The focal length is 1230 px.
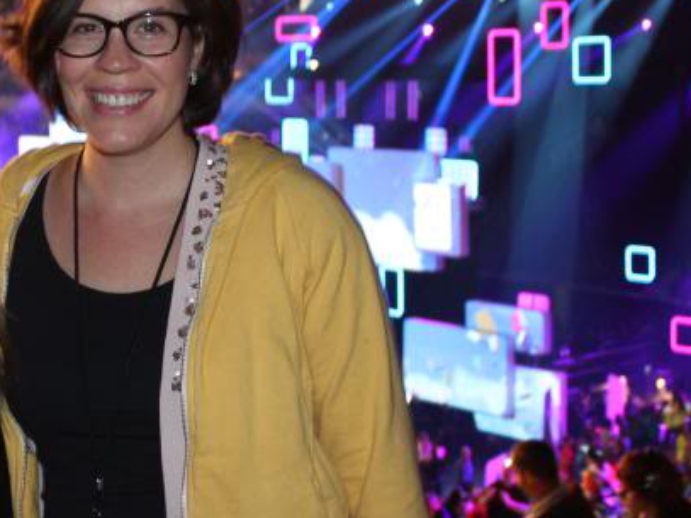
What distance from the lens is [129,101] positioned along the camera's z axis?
1304mm

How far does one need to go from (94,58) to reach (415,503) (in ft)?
1.93

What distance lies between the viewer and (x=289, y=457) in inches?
50.8

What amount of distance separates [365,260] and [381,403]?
5.9 inches

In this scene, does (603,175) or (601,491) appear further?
(603,175)

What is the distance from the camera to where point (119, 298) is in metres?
1.32

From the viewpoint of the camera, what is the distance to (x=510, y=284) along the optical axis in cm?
1527

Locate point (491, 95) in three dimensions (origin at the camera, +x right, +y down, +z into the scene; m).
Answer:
(1.68, -1.90, 14.53)

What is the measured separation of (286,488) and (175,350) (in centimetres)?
18

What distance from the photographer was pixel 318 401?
52.1 inches

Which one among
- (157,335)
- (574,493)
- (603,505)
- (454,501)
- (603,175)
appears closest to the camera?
(157,335)

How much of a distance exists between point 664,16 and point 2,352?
1217cm

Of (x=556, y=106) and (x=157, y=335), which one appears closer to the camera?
(x=157, y=335)

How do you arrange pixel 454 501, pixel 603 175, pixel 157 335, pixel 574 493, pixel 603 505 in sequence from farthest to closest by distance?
1. pixel 603 175
2. pixel 454 501
3. pixel 603 505
4. pixel 574 493
5. pixel 157 335

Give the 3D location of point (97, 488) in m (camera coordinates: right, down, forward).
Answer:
(-0.26, 0.24, 1.30)

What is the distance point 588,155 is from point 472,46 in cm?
178

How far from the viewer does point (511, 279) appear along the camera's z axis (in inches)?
598

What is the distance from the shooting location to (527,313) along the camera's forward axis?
1304cm

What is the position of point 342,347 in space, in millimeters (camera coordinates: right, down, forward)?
(-5, 91, 1286)

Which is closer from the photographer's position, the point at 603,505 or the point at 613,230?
the point at 603,505

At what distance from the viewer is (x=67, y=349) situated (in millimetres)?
1324

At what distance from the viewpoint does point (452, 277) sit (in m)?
15.6

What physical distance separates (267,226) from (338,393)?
19cm
